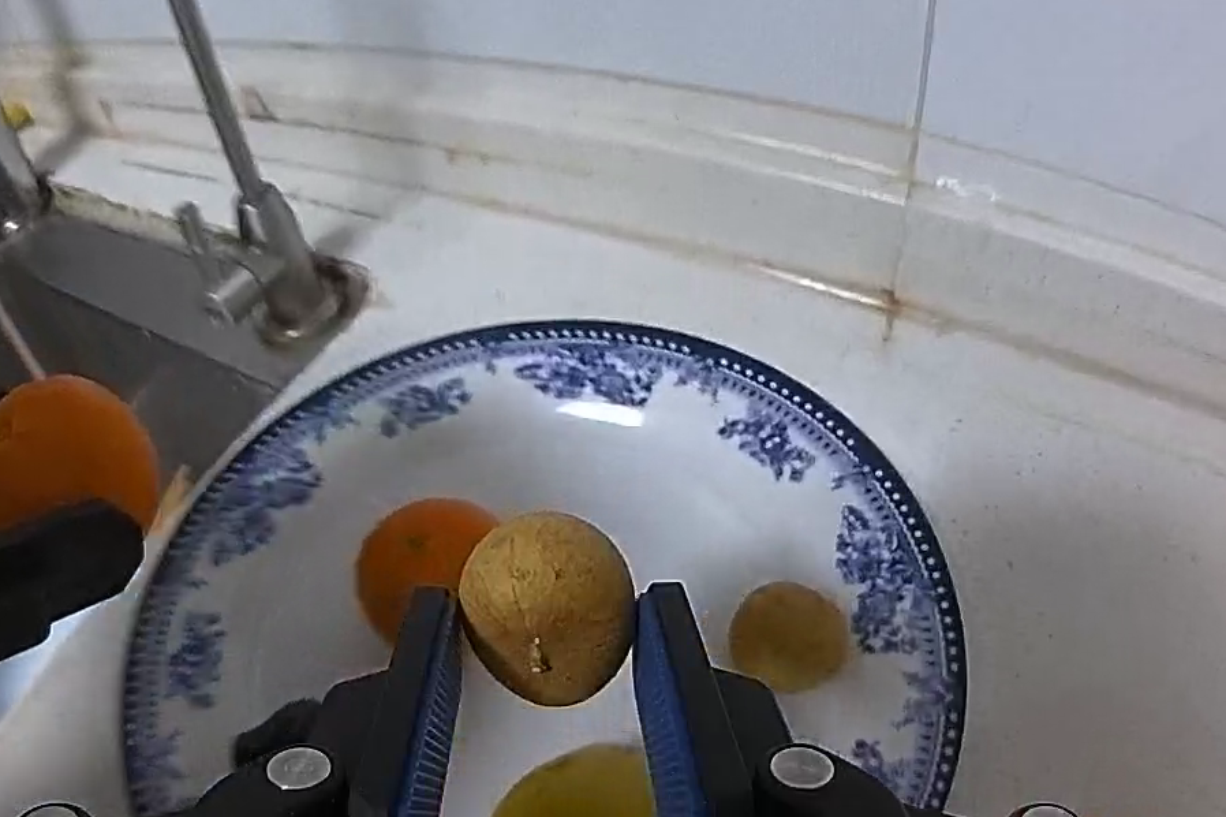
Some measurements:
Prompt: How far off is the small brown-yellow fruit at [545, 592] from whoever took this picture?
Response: 10.8cm, roughly.

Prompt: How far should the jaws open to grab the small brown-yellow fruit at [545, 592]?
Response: Roughly 2.6cm.

